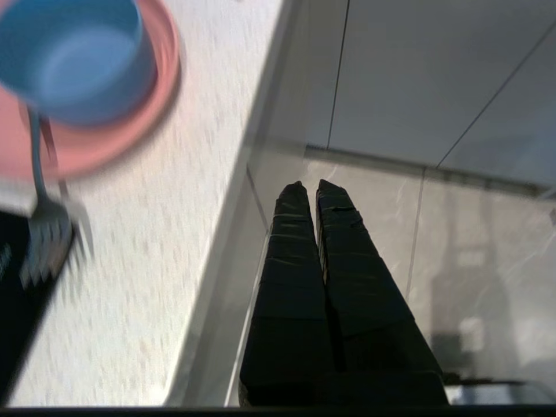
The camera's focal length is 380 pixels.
(1) Give the pixel coordinates of the fork.
Solution: (44, 219)
(2) Locate a speckled white worktop and estimate the distance from the camera (centimetres).
Solution: (147, 232), 26.7 cm
(3) Quick one: depth of the point at (476, 315)? Give it in centimetres.
Solution: From the viewpoint of this photo, the point at (476, 315) is 103.7 cm away.
(4) Does the photo show a periwinkle-blue bowl?
Solution: Yes.
(5) What's the distance from my viewpoint to the point at (151, 269)? Give it in centimetres.
Solution: Looking through the camera, the point at (151, 269) is about 25.9 cm away.
(6) how far is the salmon-pink plate at pixel (95, 139) from the point at (535, 284) in real life
Give it in centimetres.
Solution: Taking depth into account, the point at (535, 284) and the salmon-pink plate at pixel (95, 139) are 117.7 cm apart.
